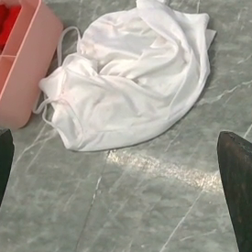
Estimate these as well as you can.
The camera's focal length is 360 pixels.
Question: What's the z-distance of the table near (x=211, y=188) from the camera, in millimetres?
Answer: 439 millimetres

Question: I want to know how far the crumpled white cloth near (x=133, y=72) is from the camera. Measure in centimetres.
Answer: 53.4 centimetres

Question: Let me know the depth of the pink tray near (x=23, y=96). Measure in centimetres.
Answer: 60.0 centimetres

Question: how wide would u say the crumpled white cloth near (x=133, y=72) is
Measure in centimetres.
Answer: 31.3 centimetres

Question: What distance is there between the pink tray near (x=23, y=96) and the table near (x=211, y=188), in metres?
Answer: 0.337 metres

